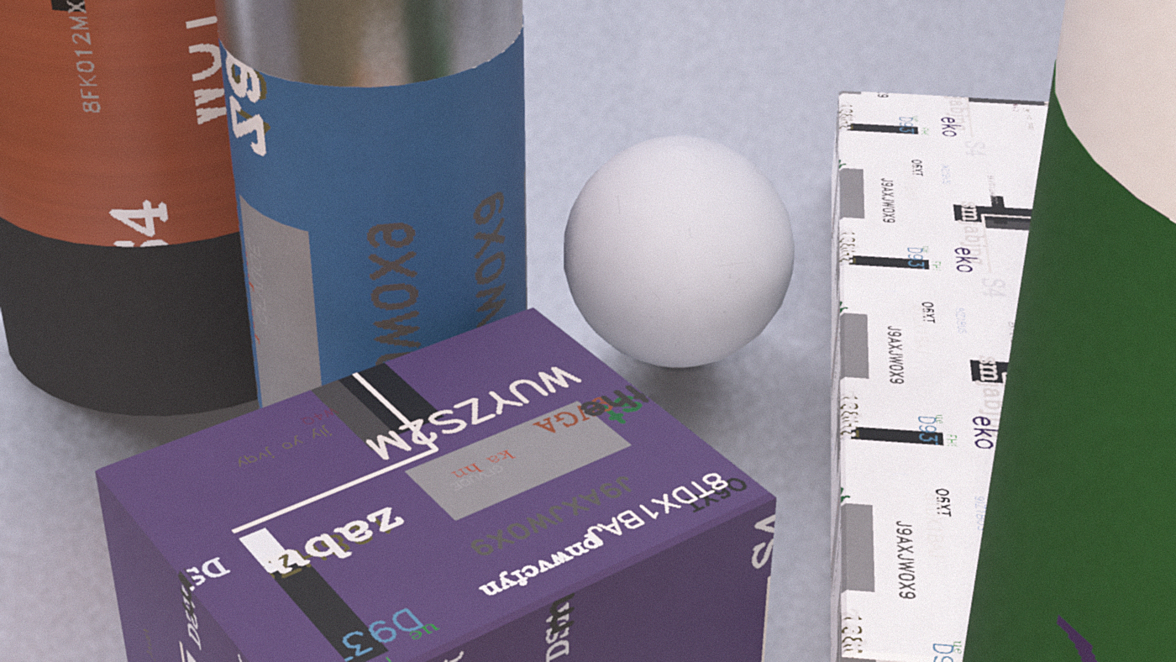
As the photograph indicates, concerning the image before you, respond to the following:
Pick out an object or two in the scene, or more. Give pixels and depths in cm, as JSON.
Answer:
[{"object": "ball", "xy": [679, 251], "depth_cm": 36.8}]

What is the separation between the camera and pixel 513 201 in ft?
1.073

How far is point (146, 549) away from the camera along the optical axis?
28.1cm

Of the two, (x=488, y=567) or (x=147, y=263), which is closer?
(x=488, y=567)

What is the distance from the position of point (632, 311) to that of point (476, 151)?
7.2cm

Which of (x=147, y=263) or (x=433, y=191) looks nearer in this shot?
(x=433, y=191)

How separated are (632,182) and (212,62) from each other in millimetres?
85

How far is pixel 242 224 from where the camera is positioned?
0.328m

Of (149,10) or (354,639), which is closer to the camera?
(354,639)

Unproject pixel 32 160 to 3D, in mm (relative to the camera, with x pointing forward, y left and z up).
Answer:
(355, 105, 32)

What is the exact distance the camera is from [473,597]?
0.874 feet

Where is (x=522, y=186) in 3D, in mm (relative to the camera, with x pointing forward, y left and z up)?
(332, 11, 25)

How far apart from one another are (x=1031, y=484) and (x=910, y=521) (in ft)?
0.460

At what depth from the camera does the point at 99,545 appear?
34.9 cm

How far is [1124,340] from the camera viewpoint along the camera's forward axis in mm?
159

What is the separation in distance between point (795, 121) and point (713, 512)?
0.231 meters

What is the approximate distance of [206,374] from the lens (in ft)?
1.245

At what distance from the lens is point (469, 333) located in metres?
0.323
